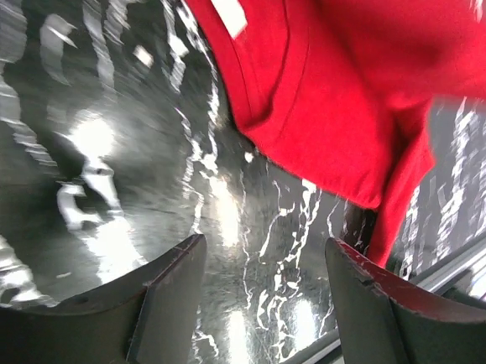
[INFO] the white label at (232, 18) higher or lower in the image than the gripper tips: Higher
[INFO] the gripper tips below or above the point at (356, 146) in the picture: Below
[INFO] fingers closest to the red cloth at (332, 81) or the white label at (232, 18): The white label
